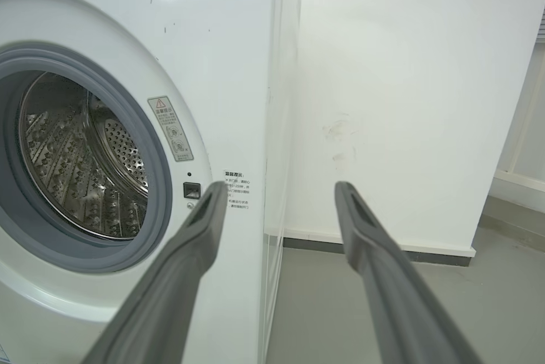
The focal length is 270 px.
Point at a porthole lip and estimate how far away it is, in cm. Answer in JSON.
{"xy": [42, 234], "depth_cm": 46.3}
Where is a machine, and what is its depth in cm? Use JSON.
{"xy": [106, 81], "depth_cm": 33.0}
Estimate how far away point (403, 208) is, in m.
0.99
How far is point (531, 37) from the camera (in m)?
0.76
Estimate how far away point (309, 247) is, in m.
1.09
